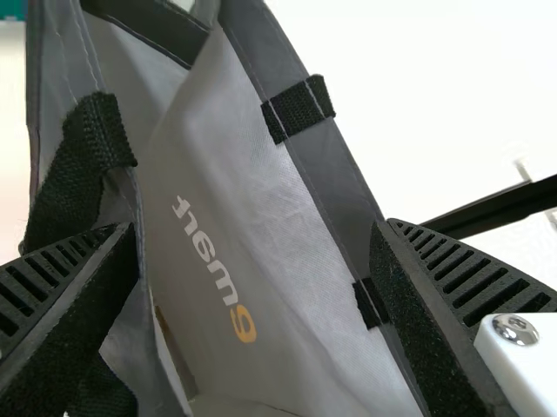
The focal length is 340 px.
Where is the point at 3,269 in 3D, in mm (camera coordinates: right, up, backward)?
(-65, -15, -80)

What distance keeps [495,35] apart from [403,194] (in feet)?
0.795

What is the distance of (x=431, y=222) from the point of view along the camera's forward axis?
0.526m

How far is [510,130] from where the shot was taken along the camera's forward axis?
416 millimetres

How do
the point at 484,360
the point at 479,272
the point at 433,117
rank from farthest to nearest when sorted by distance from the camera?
the point at 433,117 → the point at 479,272 → the point at 484,360

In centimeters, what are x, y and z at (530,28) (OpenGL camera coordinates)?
(27.7, 19.9, -37.4)

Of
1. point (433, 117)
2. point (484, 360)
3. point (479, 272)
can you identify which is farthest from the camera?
point (433, 117)

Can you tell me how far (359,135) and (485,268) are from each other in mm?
517

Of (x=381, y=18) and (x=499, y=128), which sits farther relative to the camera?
(x=381, y=18)

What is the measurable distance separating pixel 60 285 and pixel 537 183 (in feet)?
1.599

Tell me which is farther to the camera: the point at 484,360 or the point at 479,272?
the point at 479,272

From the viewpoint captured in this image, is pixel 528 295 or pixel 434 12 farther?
pixel 434 12

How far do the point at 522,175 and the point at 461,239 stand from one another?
12.3 centimetres

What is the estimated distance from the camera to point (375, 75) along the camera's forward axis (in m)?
0.521

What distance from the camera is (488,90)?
0.420 meters

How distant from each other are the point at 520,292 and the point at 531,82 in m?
0.421

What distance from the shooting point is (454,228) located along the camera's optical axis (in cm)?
50.0

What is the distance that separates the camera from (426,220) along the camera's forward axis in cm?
53.2

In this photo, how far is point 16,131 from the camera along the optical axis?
454mm

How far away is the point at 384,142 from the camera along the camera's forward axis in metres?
0.546

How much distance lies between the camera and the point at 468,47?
42.1 cm

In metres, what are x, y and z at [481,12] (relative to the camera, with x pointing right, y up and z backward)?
(0.240, 0.233, -0.402)

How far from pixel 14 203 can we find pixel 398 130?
54.0 centimetres
